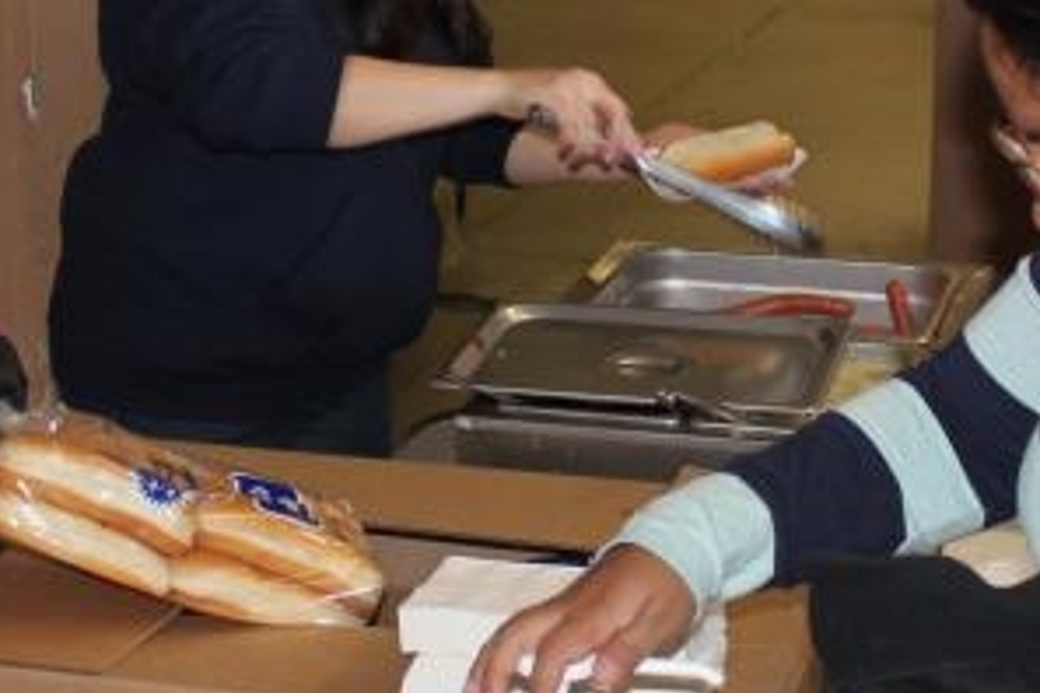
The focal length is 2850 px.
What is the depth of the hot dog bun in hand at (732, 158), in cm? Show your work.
Endpoints: (666, 162), (801, 147)
Actual size ≈ 15.4 cm
Size in pixels = sqrt((801 - 666)^2 + (162 - 147)^2) = 136 px
Depth = focal length * actual size / size in pixels = 2850 * 15.4 / 136 = 322.7 cm
